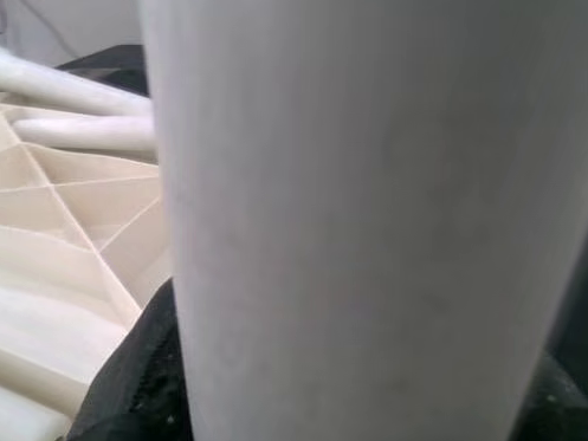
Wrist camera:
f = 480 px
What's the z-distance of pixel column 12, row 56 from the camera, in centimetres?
46.4 centimetres.
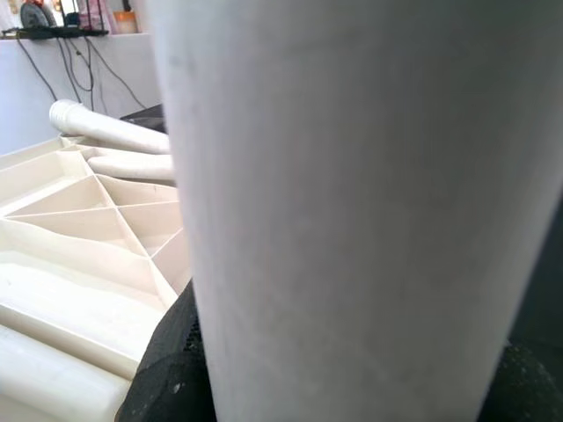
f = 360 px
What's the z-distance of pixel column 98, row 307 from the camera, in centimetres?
21.6 centimetres.
